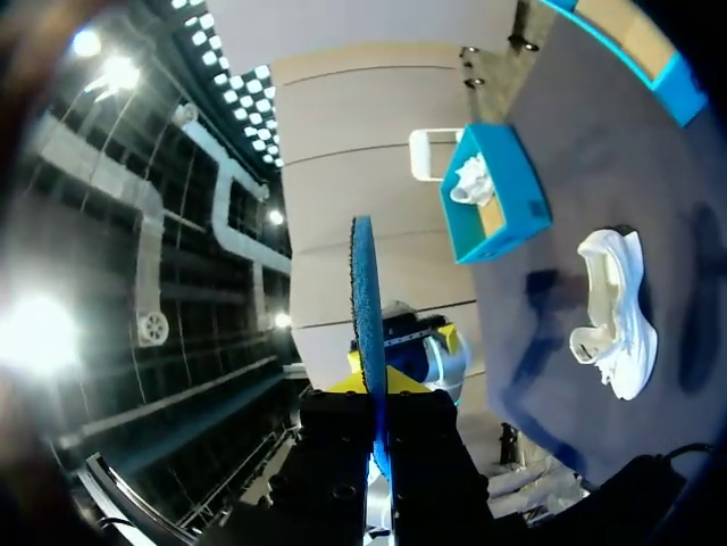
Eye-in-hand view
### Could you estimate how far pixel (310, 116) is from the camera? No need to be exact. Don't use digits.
one hundred sixty-nine centimetres

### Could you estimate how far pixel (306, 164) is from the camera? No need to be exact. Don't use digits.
one hundred eighty-five centimetres

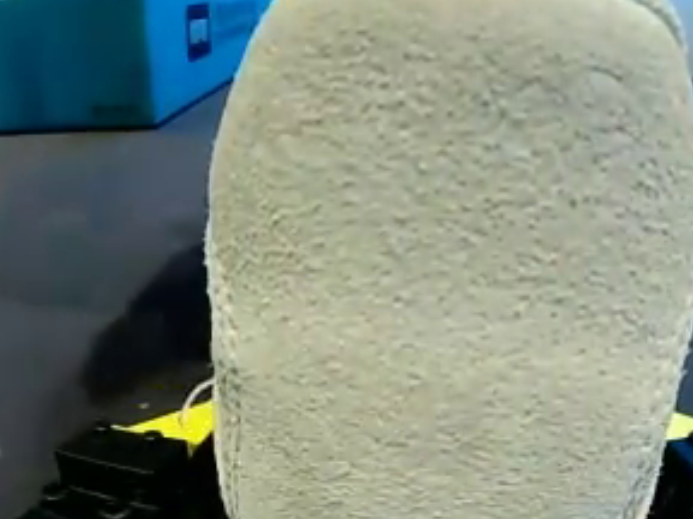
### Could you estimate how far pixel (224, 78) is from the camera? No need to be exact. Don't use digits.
fifty-five centimetres

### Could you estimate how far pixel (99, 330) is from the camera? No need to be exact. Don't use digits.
nineteen centimetres

